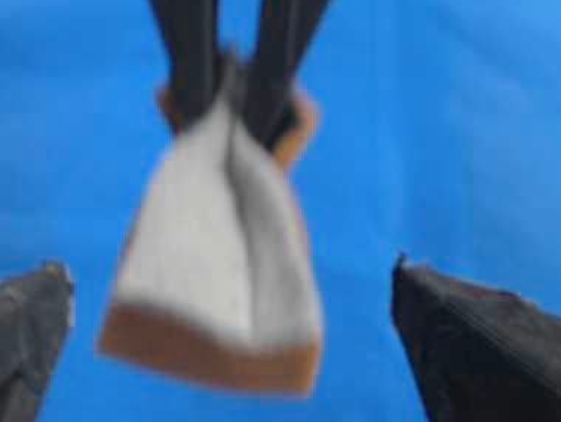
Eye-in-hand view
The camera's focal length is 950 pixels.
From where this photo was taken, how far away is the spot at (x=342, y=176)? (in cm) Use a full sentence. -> The estimated depth of the spot at (x=342, y=176) from the camera is 41.7 cm.
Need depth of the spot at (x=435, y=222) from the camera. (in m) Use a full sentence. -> From the viewpoint of this photo, the spot at (x=435, y=222) is 0.410 m away.
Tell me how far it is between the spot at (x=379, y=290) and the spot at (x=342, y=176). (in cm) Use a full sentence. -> The real-world distance between the spot at (x=379, y=290) and the spot at (x=342, y=176) is approximately 5.7 cm.
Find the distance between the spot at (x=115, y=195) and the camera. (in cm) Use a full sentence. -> The camera sees the spot at (x=115, y=195) at a depth of 39.9 cm.
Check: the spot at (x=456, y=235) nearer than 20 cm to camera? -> no
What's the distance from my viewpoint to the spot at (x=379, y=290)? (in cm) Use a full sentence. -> The camera sees the spot at (x=379, y=290) at a depth of 38.8 cm.
